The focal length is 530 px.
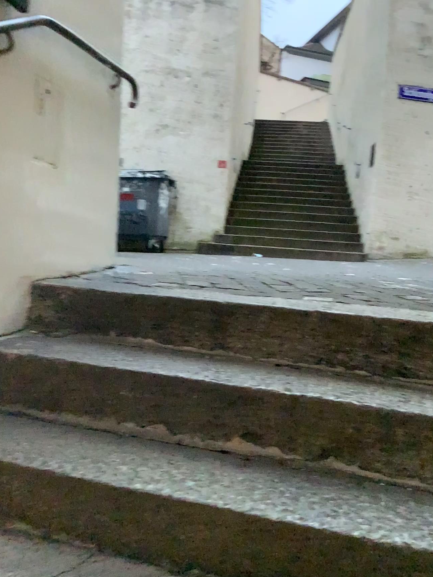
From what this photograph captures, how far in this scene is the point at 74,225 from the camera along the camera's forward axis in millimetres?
2215

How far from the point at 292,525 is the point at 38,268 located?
1333 mm

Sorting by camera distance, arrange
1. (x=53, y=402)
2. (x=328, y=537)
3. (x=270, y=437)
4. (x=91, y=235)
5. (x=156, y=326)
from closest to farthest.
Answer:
1. (x=328, y=537)
2. (x=270, y=437)
3. (x=53, y=402)
4. (x=156, y=326)
5. (x=91, y=235)

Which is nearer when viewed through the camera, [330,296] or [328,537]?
[328,537]

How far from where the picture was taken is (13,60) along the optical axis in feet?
5.75

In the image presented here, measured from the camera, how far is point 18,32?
1.79 metres

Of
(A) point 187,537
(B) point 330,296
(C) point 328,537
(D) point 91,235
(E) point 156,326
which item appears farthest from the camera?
(D) point 91,235

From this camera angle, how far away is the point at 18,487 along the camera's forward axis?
1.17 m

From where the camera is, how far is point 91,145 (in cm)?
236

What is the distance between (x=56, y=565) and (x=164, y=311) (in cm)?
78

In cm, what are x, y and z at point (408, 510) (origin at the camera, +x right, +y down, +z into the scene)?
(39, 45, 110)

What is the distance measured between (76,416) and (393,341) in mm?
890

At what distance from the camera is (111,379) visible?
4.64 feet

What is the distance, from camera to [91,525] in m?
1.12

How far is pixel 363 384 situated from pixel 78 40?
171cm

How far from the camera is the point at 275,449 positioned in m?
1.30

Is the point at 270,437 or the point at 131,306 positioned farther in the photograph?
the point at 131,306

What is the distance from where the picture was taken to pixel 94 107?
93.2 inches

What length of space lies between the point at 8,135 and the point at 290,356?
1.14 meters

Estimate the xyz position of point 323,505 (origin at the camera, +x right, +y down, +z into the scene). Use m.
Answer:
(0.22, 0.44, 1.09)

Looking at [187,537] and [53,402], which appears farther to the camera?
[53,402]

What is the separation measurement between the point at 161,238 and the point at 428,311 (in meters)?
1.47

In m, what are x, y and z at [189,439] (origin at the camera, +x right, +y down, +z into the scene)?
(-0.07, 0.38, 1.36)
